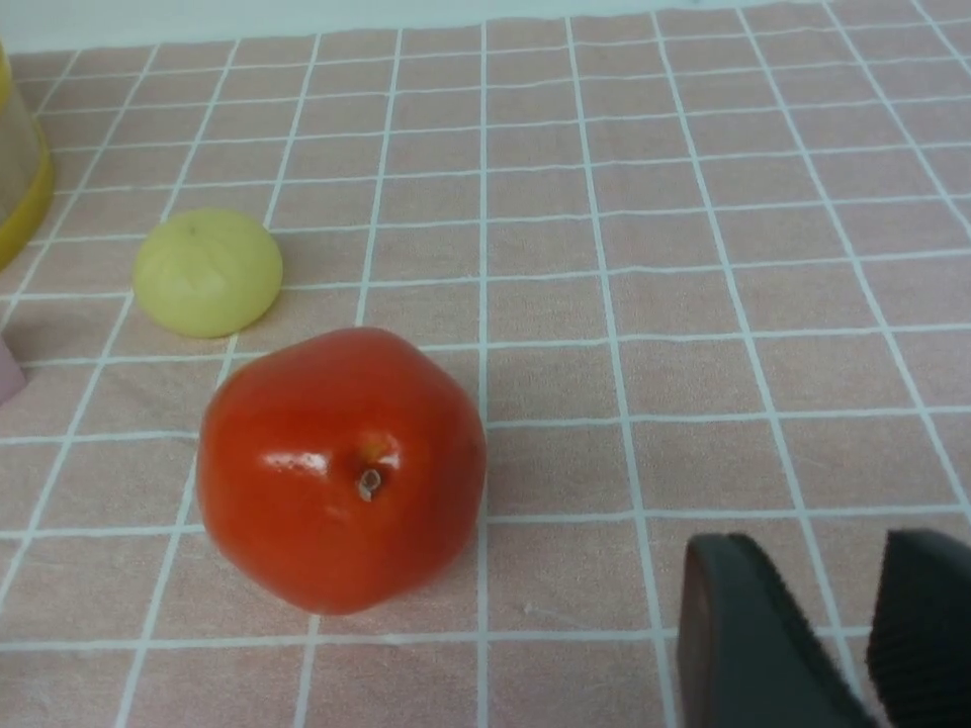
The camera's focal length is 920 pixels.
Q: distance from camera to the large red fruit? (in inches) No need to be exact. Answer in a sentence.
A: I'd estimate 9 in.
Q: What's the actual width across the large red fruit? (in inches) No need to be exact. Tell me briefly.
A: 3 in or so.
